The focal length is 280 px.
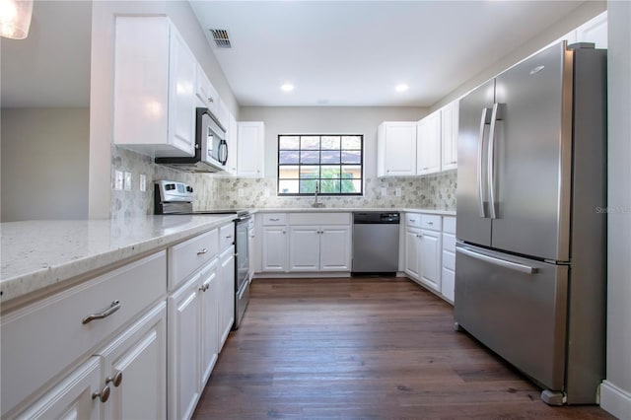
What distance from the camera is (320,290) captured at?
325cm

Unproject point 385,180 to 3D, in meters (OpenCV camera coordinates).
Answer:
(1.11, -0.47, 4.42)

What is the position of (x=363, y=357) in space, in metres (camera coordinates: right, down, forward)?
(0.32, 0.97, 1.83)

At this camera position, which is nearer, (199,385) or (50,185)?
(199,385)

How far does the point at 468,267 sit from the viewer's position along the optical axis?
2.04 metres

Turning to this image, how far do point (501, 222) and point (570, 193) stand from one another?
0.38m

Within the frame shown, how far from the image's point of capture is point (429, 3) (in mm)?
2170

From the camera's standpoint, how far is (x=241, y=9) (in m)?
2.24

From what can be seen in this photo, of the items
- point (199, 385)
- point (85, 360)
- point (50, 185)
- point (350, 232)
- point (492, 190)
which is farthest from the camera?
point (350, 232)

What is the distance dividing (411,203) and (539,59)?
3036 mm

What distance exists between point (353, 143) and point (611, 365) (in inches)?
146

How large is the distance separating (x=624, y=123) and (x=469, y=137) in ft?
2.58

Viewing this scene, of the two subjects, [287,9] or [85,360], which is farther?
[287,9]

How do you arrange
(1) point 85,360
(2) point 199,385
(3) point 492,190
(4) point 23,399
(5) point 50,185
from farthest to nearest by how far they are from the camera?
(5) point 50,185 → (3) point 492,190 → (2) point 199,385 → (1) point 85,360 → (4) point 23,399

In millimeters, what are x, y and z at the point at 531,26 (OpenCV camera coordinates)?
(1888, -1604, 2410)

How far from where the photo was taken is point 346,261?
3.79 metres

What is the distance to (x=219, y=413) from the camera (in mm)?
1328

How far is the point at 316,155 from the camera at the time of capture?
4469mm

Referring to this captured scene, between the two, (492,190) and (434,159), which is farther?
(434,159)

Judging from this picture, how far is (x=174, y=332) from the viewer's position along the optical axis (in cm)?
100

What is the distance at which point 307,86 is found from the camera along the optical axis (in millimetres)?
3639

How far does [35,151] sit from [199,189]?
4.19 feet

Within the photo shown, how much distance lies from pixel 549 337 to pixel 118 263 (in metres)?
1.93
